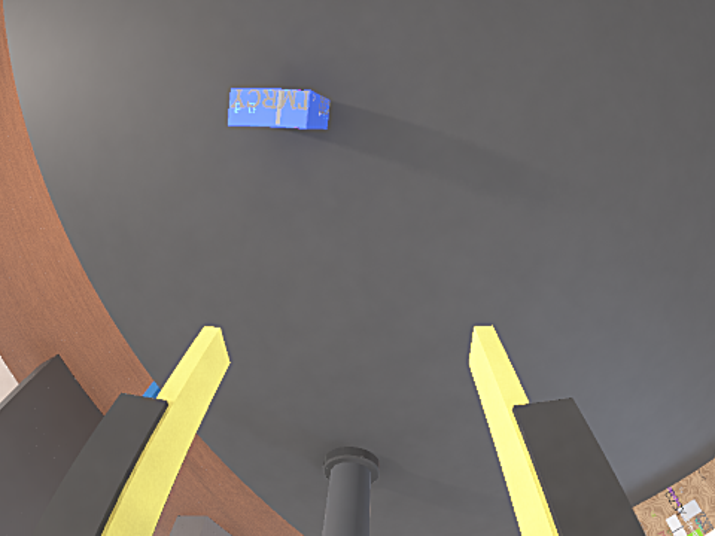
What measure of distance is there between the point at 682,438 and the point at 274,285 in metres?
0.867

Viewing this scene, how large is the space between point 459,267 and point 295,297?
0.622 ft

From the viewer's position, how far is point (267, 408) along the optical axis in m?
0.489

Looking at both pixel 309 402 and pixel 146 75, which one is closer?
pixel 146 75

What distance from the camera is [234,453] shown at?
1.766 feet

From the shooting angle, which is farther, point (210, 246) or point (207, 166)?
point (210, 246)

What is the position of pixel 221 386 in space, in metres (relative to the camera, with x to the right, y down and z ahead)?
(-0.199, 0.169, 0.481)

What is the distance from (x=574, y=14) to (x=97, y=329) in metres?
2.048

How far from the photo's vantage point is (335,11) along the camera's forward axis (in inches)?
11.80

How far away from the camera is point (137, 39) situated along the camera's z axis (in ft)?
1.033

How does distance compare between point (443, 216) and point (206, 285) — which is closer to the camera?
point (443, 216)

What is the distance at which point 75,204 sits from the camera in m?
0.396

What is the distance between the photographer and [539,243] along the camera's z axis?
372mm

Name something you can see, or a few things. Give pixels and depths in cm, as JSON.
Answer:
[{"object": "box", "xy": [277, 109], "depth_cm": 25.0}]

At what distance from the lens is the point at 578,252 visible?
1.217 feet

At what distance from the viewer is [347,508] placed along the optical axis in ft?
1.350

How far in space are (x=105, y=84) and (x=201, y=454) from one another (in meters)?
1.996

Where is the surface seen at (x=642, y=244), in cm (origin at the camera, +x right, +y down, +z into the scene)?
(35.9, -3.0, 35.9)
